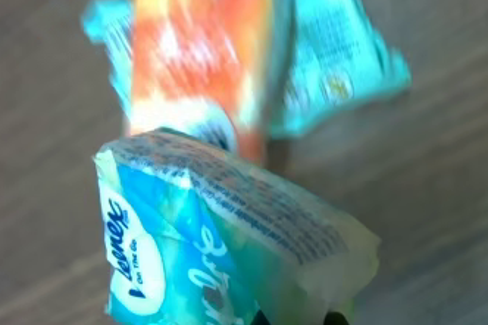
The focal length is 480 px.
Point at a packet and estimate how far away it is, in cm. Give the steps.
Pixel: (212, 2)
Opposite edges: (132, 51), (285, 57)
Apparent size = sqrt((285 - 132)^2 + (57 - 51)^2) = 153 px
True size ≈ 5.3 cm
Depth = focal length * true size / apparent size = 480 * 5.3 / 153 = 16.6 cm
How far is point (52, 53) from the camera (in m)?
0.21
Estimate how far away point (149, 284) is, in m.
0.11
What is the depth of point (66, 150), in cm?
21.8
